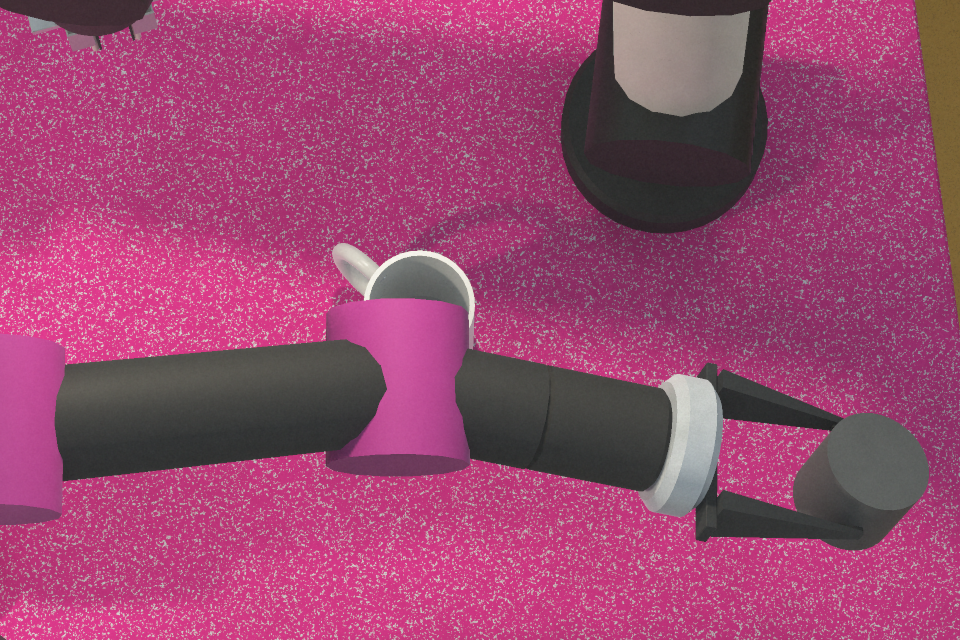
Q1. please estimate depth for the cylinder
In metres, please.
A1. 1.5 metres

